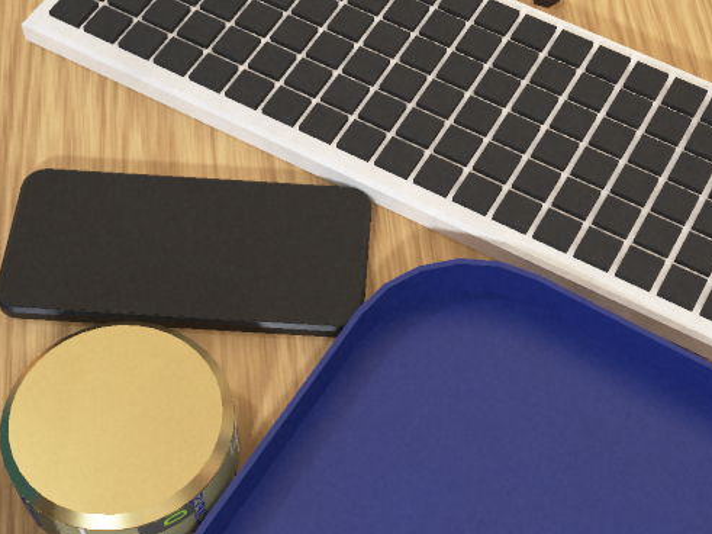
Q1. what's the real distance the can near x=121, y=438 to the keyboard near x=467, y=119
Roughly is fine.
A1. Approximately 21 centimeters.

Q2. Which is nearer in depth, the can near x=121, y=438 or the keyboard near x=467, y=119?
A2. The can is nearer the lens.

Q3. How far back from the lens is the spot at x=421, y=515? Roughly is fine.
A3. The camera is 51 centimeters from the spot at x=421, y=515.

